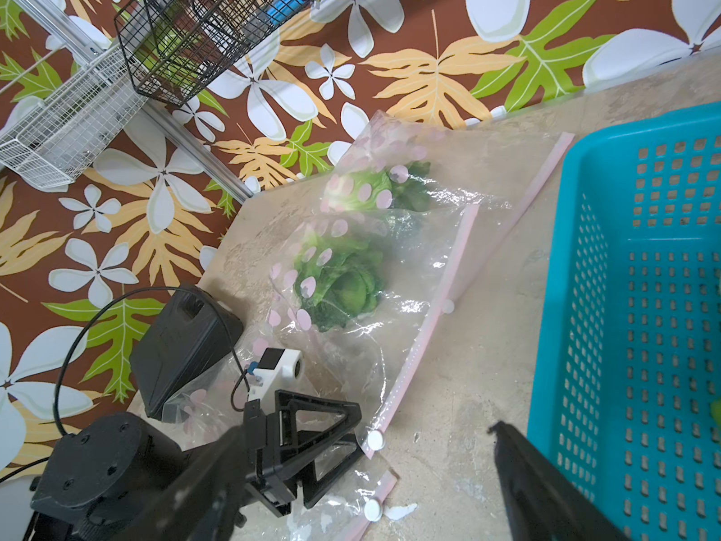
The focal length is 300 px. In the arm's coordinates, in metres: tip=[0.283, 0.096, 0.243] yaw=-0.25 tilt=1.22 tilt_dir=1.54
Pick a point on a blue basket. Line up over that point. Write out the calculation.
Blue basket: at (668, 183)
Where the gripper would land: (515, 505)
Error right in the picture ≈ 0.190 m
Error up in the picture ≈ 0.194 m
Picture right, in the arm's axes = (cos(yaw), sin(yaw)) = (cos(-0.25), sin(-0.25)) = (0.969, -0.247)
Picture up, in the arm's axes = (-sin(yaw), cos(yaw)) = (0.247, 0.969)
Move = error right * picture right + error up * picture up = 0.190 * (0.969, -0.247) + 0.194 * (0.247, 0.969) = (0.232, 0.141) m
Target = tip + move = (0.283, 0.096) + (0.232, 0.141) = (0.515, 0.237) m
Distance to move = sqrt(0.232^2 + 0.141^2) = 0.271 m
Already lined up (within 0.02 m)? 0.271 >= 0.02, so no
